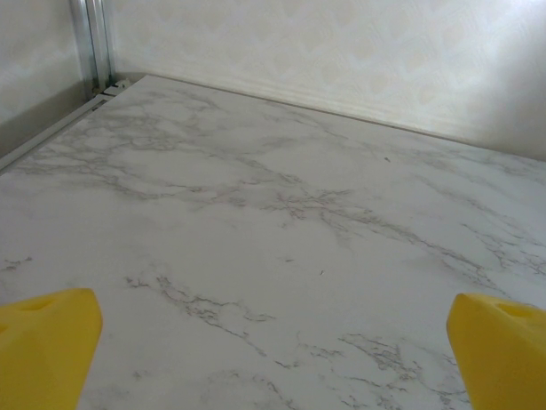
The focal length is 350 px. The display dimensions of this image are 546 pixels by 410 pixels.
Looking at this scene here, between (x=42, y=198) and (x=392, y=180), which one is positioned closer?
(x=42, y=198)

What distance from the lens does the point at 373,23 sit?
402 millimetres

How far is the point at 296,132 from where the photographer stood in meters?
0.415

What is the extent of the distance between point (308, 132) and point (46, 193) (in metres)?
0.279

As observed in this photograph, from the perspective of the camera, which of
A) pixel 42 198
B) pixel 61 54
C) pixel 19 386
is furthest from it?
pixel 61 54

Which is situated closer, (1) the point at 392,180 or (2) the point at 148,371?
(2) the point at 148,371

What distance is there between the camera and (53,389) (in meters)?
0.076

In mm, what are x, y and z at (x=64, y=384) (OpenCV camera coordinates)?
(-48, 42, 80)

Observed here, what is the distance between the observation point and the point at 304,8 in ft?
1.327

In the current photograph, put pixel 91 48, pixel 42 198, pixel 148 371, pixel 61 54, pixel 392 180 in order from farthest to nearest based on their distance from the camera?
pixel 91 48
pixel 61 54
pixel 392 180
pixel 42 198
pixel 148 371

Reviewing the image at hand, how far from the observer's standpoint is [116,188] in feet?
0.947

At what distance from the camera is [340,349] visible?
0.682 ft

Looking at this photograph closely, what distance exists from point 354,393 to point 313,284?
7.4cm

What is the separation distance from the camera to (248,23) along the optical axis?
0.424m

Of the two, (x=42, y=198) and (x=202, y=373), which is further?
(x=42, y=198)

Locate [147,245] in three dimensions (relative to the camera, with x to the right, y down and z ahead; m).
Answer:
(-0.089, 0.029, 0.246)

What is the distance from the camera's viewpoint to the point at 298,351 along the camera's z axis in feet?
0.665

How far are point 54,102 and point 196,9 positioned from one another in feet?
0.695

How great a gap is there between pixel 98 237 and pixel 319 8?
1.136 feet

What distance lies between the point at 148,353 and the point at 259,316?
67 mm

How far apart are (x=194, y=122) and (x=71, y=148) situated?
13.1 cm

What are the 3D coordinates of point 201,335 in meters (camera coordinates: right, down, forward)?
(-0.042, 0.076, 0.201)

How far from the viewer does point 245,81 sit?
1.544 feet
